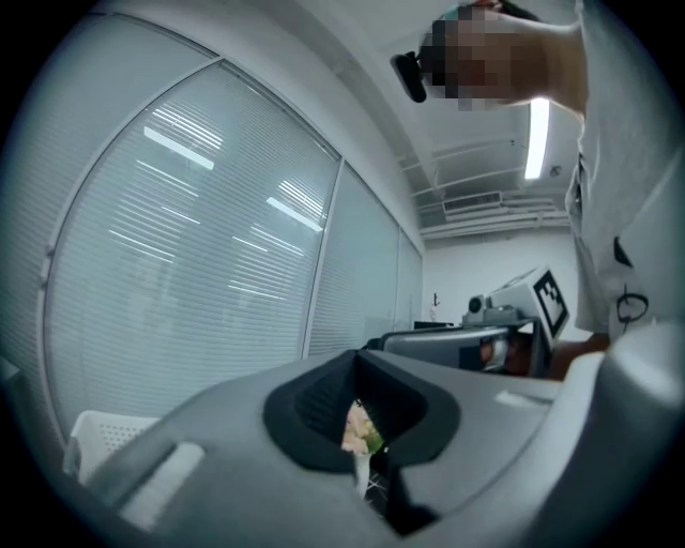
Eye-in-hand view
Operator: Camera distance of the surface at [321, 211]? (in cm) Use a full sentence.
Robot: Relative to the camera, the surface at [321, 211] sits at a depth of 94.6 cm.
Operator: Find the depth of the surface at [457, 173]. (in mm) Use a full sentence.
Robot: The z-distance from the camera to the surface at [457, 173] is 1973 mm.
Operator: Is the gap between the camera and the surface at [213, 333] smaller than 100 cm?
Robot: yes
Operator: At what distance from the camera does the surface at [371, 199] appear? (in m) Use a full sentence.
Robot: Along the camera's viewing axis, the surface at [371, 199] is 1.433 m out.
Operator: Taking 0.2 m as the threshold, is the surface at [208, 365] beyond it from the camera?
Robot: yes
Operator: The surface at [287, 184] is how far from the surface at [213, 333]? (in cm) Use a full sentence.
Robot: From the surface at [213, 333] to the surface at [287, 184] it is 77.8 cm.
